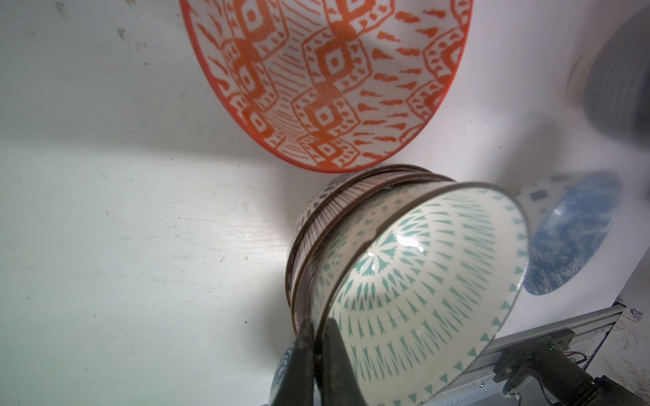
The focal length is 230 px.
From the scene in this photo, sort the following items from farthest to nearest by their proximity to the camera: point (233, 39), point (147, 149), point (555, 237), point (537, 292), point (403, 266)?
point (555, 237)
point (537, 292)
point (403, 266)
point (147, 149)
point (233, 39)

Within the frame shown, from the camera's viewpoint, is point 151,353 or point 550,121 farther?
point 550,121

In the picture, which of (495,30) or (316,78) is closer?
(316,78)

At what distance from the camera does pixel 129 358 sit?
0.17m

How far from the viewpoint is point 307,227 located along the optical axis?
121 mm

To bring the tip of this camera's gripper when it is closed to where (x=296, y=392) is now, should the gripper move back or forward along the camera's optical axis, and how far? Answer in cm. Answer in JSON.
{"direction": "back", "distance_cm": 3.5}

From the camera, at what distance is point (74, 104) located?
0.367 ft

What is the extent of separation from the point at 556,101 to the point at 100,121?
359mm

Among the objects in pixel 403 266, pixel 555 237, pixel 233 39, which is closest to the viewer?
pixel 233 39

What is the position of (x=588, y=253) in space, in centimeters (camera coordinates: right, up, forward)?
(27.3, -5.1, 23.2)

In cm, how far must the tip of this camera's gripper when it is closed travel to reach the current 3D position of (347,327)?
5.5

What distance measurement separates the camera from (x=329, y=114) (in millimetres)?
135

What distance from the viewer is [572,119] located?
0.774 ft

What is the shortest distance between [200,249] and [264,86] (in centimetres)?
11.0

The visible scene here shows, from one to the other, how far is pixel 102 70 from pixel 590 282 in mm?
681

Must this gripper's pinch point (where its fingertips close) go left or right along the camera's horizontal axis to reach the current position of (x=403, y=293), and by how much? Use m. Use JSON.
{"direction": "right", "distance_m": 0.056}

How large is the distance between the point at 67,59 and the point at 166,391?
0.744 feet

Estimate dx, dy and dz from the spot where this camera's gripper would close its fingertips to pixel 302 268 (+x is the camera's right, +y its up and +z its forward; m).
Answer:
(-0.009, 0.020, 0.011)

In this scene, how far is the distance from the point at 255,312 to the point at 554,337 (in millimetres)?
562

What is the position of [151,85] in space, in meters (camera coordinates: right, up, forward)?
(-0.088, 0.056, 0.119)

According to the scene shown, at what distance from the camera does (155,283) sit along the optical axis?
0.509ft

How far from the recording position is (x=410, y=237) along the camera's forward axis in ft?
0.49

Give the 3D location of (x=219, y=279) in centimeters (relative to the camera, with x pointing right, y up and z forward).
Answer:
(-7.5, -5.5, 17.0)

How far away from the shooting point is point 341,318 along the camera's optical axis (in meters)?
0.14

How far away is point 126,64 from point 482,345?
0.24m

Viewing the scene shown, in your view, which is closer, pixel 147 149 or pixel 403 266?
pixel 147 149

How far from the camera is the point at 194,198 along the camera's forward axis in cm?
14.5
